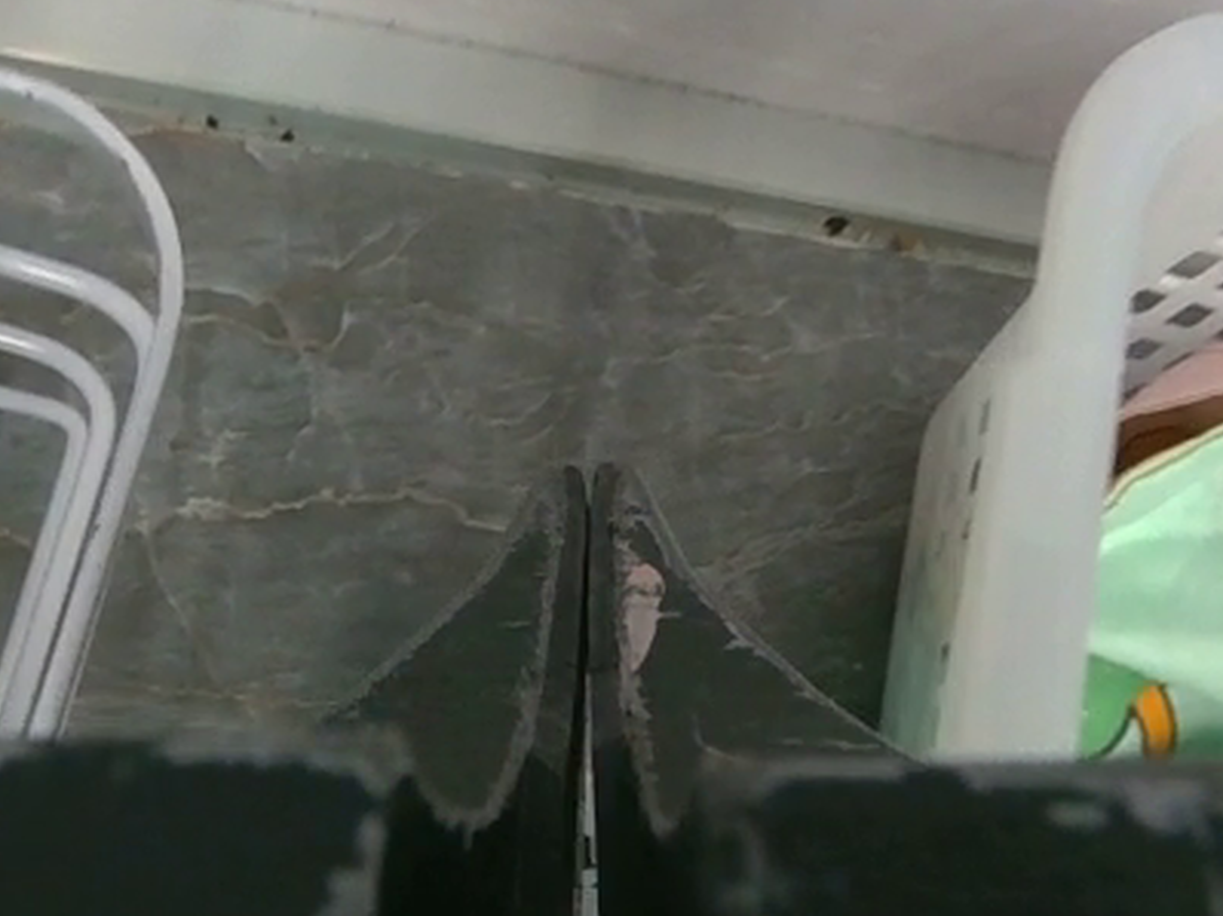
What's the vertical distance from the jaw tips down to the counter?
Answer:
9.9 cm
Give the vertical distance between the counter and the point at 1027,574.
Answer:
10.4 cm
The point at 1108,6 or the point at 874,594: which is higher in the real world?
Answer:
the point at 1108,6
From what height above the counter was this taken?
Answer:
24.4 cm
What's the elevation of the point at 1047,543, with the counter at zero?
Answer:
10.4 cm
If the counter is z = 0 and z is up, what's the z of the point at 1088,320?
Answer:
10.5 cm
